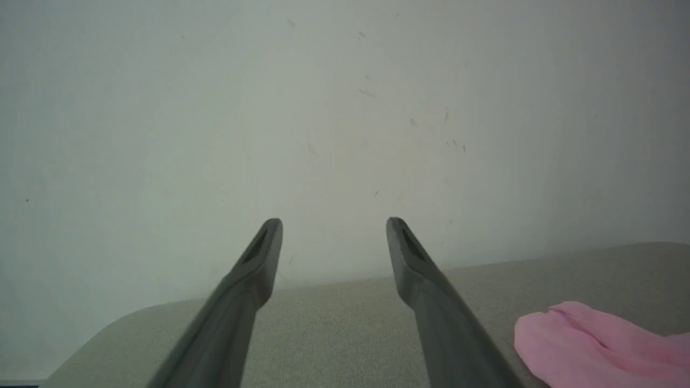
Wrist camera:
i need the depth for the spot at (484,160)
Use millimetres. The depth of the spot at (484,160) is 528mm.
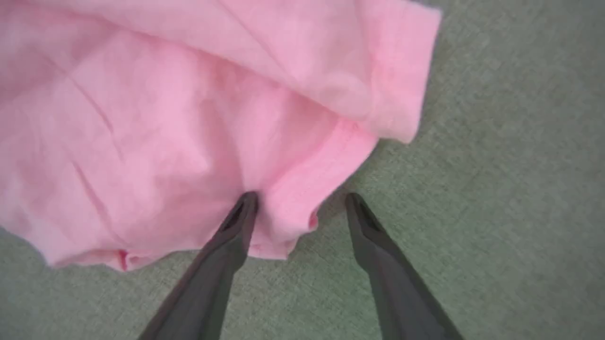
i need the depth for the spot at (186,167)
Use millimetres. The depth of the spot at (186,167) is 92mm.
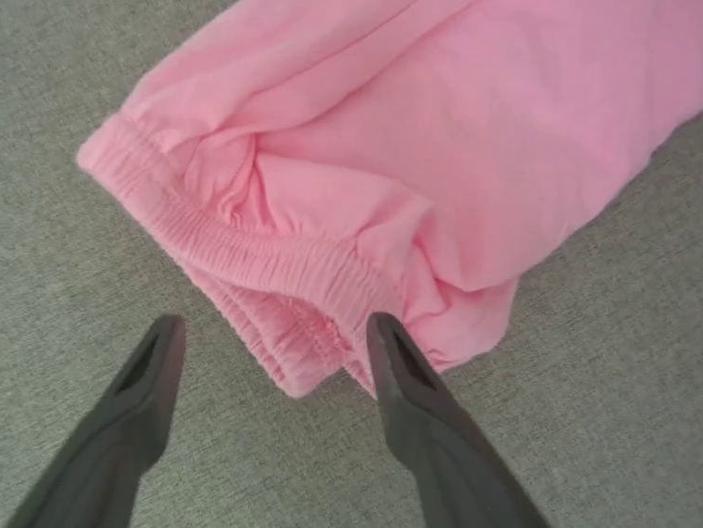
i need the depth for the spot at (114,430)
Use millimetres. The depth of the spot at (114,430) is 67mm.
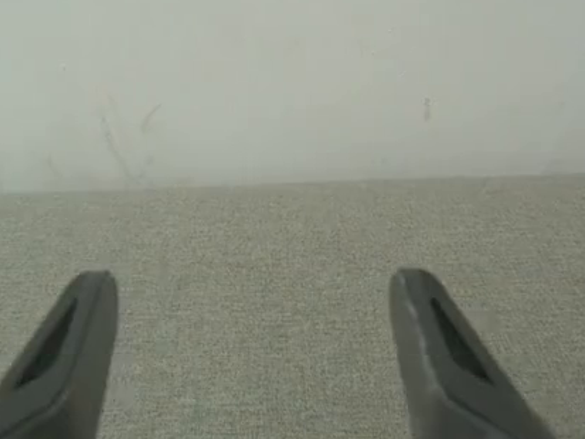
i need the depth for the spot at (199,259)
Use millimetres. The depth of the spot at (199,259) is 366mm.
